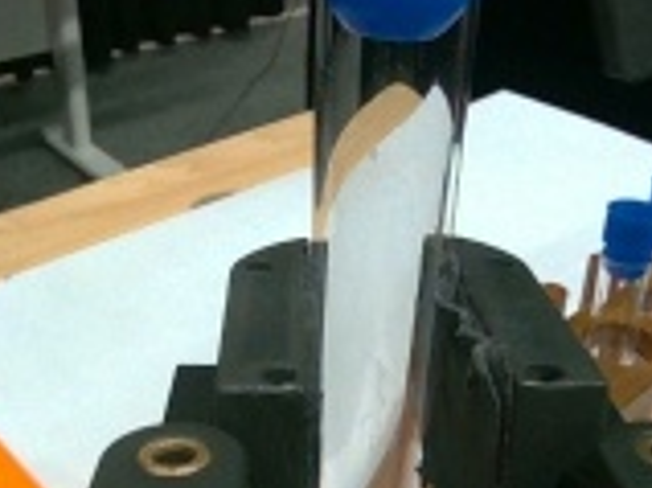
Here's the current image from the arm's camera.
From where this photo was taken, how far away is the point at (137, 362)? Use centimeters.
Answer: 38 centimeters from the camera.
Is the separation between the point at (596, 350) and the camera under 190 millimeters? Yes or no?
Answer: no
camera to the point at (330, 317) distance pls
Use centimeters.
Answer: Close to 8 centimeters.
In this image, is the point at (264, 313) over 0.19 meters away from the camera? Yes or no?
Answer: no
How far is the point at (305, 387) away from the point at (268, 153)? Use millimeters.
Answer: About 544 millimeters, straight-line.
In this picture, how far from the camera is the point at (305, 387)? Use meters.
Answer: 0.08 meters, roughly.
